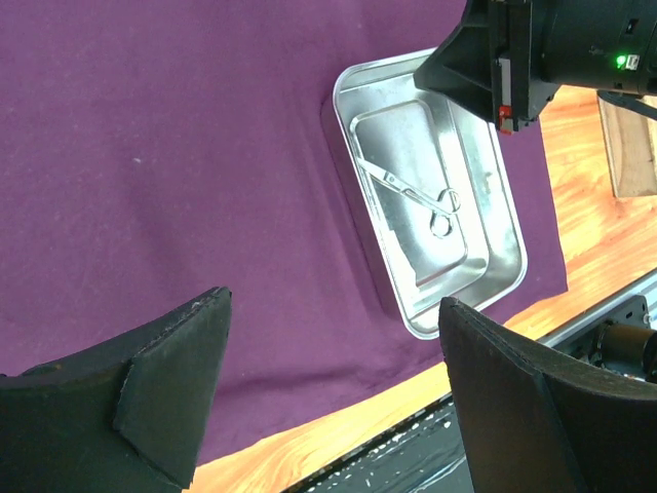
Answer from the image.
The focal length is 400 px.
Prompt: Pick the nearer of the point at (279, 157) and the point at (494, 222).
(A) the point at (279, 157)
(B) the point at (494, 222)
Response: A

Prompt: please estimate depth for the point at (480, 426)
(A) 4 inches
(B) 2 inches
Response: A

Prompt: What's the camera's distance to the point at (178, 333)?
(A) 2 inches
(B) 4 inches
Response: B

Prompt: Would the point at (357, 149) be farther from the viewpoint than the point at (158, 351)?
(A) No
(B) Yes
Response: B

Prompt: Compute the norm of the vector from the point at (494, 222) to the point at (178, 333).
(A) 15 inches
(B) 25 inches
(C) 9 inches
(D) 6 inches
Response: A

